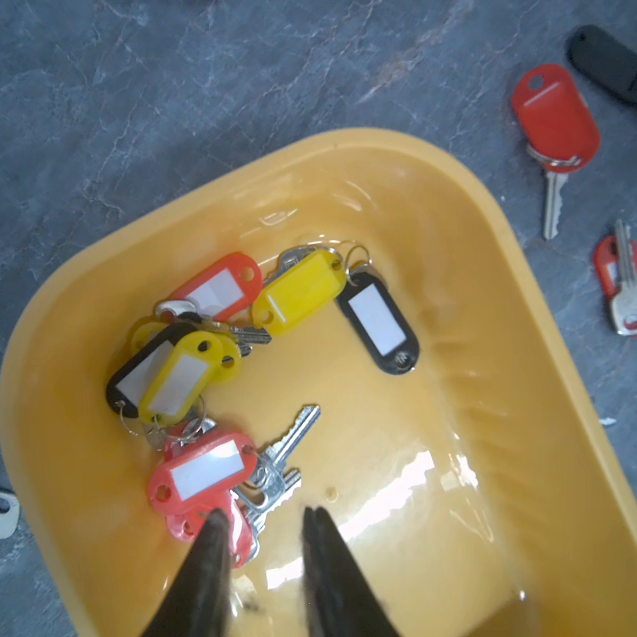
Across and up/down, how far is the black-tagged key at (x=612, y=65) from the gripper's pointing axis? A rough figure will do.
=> Right: 173 mm, then up: 114 mm.
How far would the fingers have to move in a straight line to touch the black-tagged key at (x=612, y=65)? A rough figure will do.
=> Approx. 256 mm.
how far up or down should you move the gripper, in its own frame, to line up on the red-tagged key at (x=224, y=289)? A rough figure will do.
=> Up: 29 mm.
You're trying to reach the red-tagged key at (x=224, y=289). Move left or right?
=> Left.
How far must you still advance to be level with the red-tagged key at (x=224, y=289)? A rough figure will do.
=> Approx. 83 mm.
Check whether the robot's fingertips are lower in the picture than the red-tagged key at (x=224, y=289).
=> Yes.
